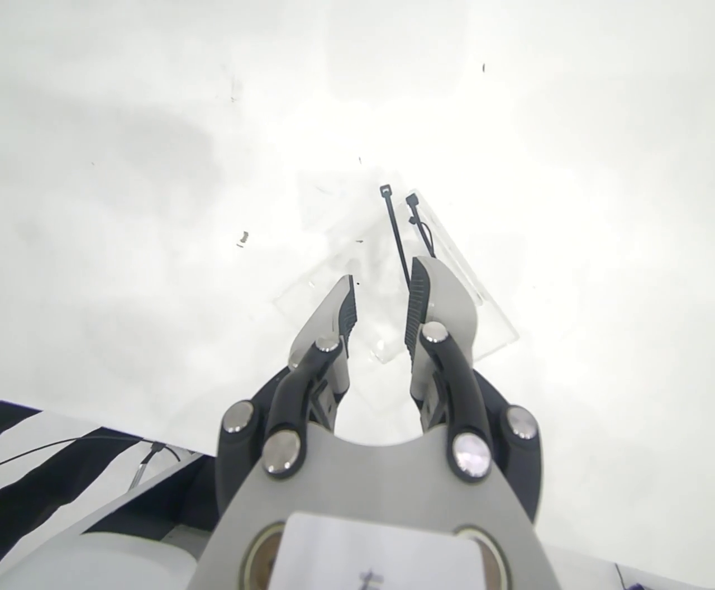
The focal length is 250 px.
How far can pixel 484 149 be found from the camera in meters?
0.138

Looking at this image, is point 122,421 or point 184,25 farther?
point 122,421

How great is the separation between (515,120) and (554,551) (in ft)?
1.178

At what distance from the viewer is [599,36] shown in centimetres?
12.0

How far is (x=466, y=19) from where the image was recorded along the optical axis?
122mm

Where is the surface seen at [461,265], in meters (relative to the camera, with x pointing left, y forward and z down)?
(-0.052, 0.157, -0.007)

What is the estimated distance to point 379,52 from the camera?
12.8cm

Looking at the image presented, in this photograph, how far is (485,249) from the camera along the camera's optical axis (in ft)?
0.503

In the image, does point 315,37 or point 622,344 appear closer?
point 315,37

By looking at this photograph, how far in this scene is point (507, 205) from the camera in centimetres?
14.5

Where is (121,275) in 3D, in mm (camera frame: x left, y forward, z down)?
(181, 175, -1)

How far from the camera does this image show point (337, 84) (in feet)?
0.438

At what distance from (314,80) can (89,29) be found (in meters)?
0.127

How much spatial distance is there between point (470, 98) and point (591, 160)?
2.93 inches

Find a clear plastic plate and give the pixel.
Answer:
(481,312)

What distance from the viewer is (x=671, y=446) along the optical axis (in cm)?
18.6

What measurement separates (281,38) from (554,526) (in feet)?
1.336

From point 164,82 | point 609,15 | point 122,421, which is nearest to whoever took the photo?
point 609,15
